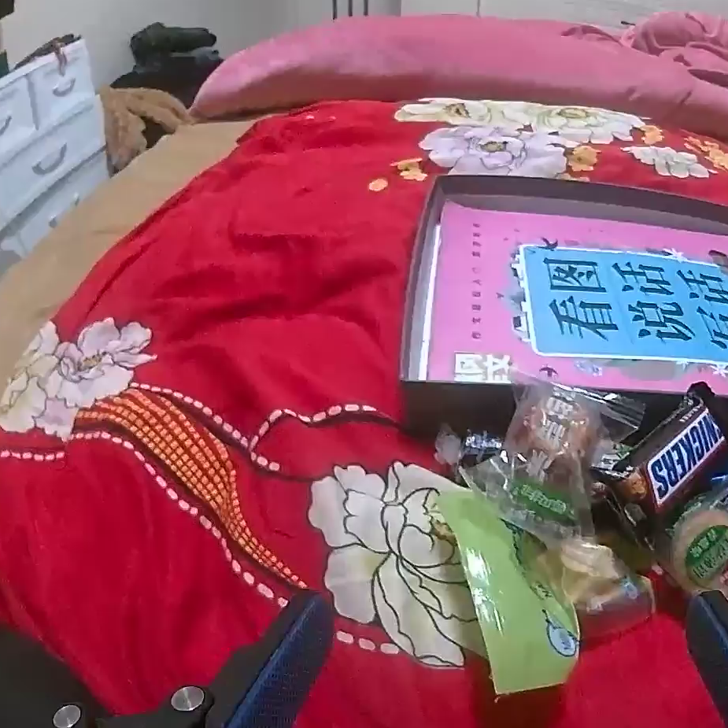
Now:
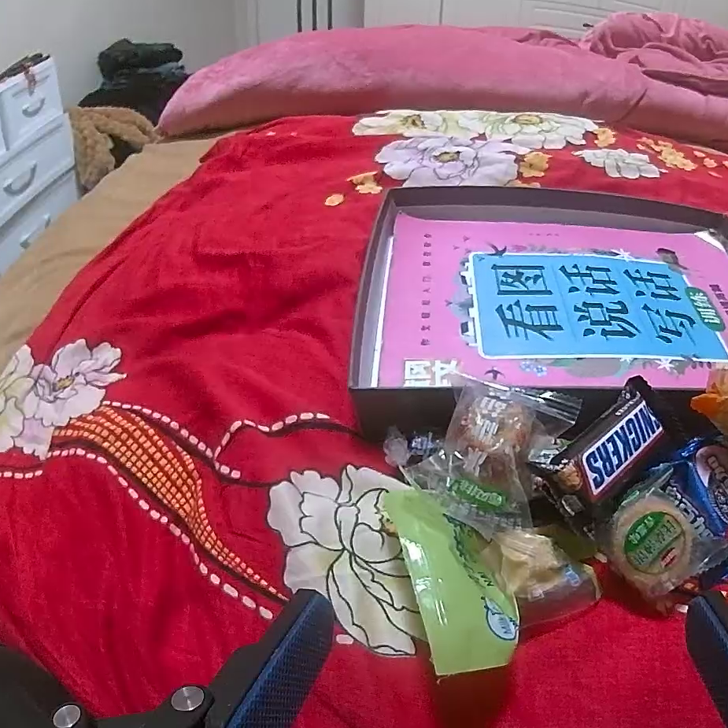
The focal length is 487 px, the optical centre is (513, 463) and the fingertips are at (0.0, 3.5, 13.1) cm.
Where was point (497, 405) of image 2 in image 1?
[564, 407]
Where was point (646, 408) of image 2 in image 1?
[709, 415]
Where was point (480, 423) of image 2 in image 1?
[546, 425]
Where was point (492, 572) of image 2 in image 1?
[548, 582]
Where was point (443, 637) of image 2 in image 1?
[503, 652]
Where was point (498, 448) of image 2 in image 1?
[564, 452]
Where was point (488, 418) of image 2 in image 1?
[554, 420]
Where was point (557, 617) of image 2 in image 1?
[612, 630]
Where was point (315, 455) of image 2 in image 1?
[360, 449]
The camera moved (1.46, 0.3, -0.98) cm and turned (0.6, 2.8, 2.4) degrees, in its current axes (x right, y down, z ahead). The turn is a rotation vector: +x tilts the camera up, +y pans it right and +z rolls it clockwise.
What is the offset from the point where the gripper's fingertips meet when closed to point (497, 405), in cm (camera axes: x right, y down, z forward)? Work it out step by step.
Match in image 1: (564, 407)
Lens distortion: small
Without the rotation = (564, 407) rotated by (-0.6, -2.8, -2.4) degrees = (538, 411)
Parallax in x = 538 − 497 = 41 px
Pixels from centre = 538 − 513 = 25 px
Depth = (focal length × move right − pixels from centre × move ahead) / parallax = (487 × 1.46 − 25 × (-0.98)) / 41 = (711.02 − (-24.5)) / 41 = 735.52 / 41 = 17.9 cm
Right of the camera = (x − centre x) × depth / focal length = (497 − 513) × 17.9 / 487 = -0.6 cm
Down from the camera = (y − centre y) × depth / focal length = (405 − 463) × 17.9 / 487 = -2.1 cm
Offset = (right, down, depth) − fingertips = (-0.6, -2.1, 17.9) − (0.0, 3.5, 13.1) = (-0.6, -5.6, 4.8) cm
Between the fingers? no
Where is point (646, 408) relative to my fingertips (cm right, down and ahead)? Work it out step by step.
Match in image 1: (709, 415)
Lens distortion: too large to triangulate
Estimated depth ≈ 21.8 cm
Right of the camera ≈ 6.1 cm
Down from the camera ≈ -2.5 cm
Offset = (right, down, depth) − fingertips = (6.1, -2.5, 21.8) − (0.0, 3.5, 13.1) = (6.1, -6.0, 8.7) cm
Between the fingers? no
